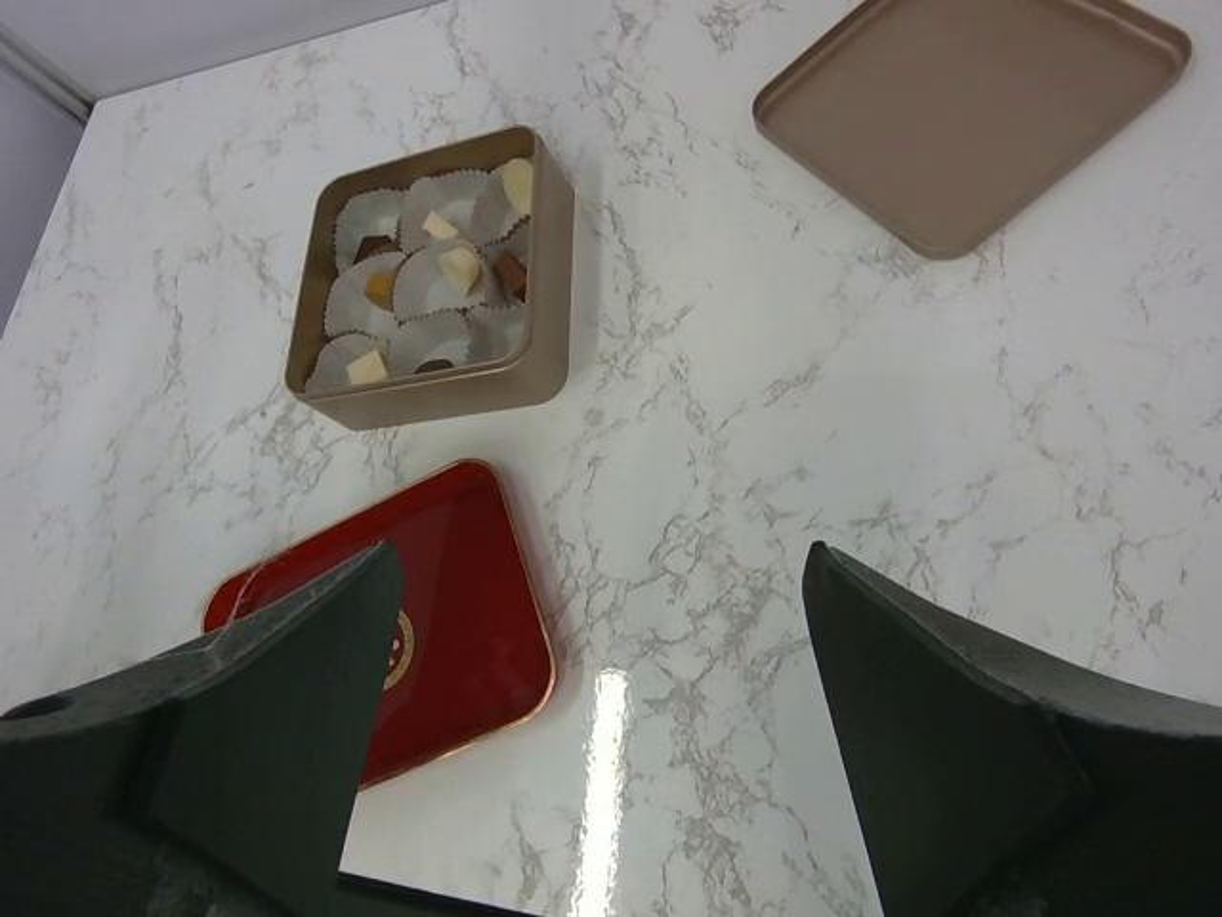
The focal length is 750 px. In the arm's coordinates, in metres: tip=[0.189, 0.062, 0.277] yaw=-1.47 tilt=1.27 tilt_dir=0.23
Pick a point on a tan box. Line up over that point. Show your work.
Tan box: pixel (531, 373)
Going straight down, the gripper lands at: (789, 680)
Offset right in the picture ≈ -0.134 m
Offset up in the picture ≈ 0.184 m
Picture right, in the arm's axes = (cos(yaw), sin(yaw)) = (cos(-1.47), sin(-1.47)) = (0.101, -0.995)
Picture up, in the arm's axes = (-sin(yaw), cos(yaw)) = (0.995, 0.101)
Move = offset right × picture right + offset up × picture up = -0.134 × (0.101, -0.995) + 0.184 × (0.995, 0.101) = (0.170, 0.152) m
New position = tip + move = (0.189, 0.062) + (0.170, 0.152) = (0.359, 0.214) m
Length of the move = √(0.170² + 0.152²) = 0.228 m
Lined up to begin with (within 0.02 m)? 0.228 ≥ 0.02, so no
